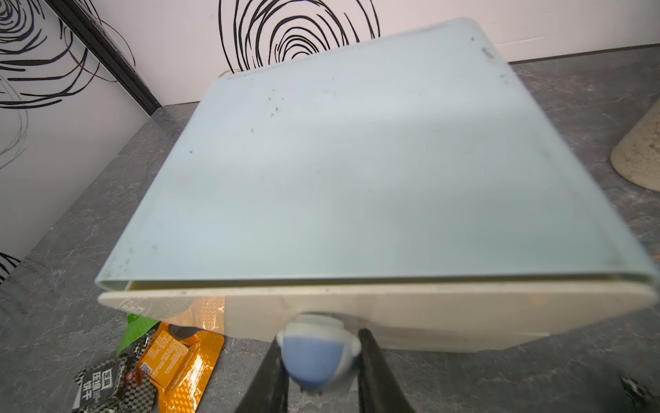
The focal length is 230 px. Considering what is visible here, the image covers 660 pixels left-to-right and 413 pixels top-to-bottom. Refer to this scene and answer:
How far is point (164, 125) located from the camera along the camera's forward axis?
51.1cm

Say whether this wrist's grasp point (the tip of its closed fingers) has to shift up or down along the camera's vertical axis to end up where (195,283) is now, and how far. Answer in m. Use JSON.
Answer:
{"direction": "up", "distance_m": 0.027}

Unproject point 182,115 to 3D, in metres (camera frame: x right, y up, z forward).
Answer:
(-0.316, 0.189, 0.518)

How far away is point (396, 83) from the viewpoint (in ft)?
0.345

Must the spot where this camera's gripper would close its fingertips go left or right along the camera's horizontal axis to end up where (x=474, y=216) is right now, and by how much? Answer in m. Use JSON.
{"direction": "right", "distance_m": 0.041}

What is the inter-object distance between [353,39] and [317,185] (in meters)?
0.433

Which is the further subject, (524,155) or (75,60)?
(75,60)

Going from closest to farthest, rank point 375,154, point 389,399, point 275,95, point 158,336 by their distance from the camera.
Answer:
1. point 389,399
2. point 375,154
3. point 275,95
4. point 158,336

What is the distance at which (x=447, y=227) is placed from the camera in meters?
0.064

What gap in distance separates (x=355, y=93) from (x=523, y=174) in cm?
7.3

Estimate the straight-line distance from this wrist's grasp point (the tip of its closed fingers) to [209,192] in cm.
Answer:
7.3

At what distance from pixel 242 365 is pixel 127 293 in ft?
0.547

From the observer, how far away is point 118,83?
55.2 centimetres

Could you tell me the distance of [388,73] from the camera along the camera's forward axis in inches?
4.36

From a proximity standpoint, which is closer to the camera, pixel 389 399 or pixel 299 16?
pixel 389 399

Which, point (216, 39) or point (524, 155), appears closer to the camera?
point (524, 155)

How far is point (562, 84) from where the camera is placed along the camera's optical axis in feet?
0.983

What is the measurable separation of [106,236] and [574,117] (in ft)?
2.129

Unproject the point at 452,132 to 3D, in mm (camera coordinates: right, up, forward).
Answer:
(46, 24, 81)

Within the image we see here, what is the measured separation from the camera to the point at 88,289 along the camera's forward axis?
1.007ft

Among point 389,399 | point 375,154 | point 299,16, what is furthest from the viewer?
point 299,16

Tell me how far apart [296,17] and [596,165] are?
1.507ft

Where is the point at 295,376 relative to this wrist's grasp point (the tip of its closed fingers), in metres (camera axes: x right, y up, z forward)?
(-0.009, 0.004, -0.027)

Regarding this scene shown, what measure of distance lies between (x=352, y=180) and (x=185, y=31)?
577 millimetres

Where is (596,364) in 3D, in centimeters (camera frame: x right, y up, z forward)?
(18.6, -10.1, 15.6)

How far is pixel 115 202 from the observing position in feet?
1.315

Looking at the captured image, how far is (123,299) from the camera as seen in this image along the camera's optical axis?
83 millimetres
